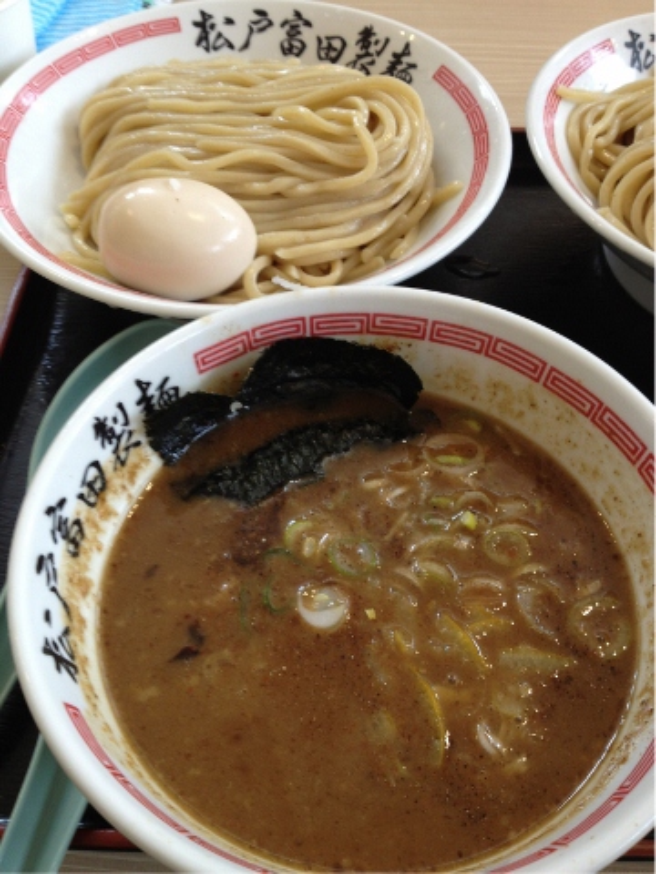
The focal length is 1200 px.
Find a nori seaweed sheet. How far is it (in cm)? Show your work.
Position in the image: (288, 459)
Endpoints: (181, 496), (409, 421)
Size in pixels = sqrt((409 - 181)**2 + (496 - 421)**2) = 240 px
True size ~ 7.0 cm
Depth = focal length * true size / size in pixels = 1200 * 7.0 / 240 = 35.0 cm
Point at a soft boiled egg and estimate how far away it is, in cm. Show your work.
Position in the image: (175, 237)
Endpoints: (97, 226), (256, 248)
Size in pixels = sqrt((256 - 97)**2 + (248 - 226)**2) = 161 px
True size ~ 5.5 cm
Depth = focal length * true size / size in pixels = 1200 * 5.5 / 161 = 41.0 cm
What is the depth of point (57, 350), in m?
0.419
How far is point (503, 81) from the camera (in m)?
0.546
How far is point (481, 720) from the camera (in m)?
0.306
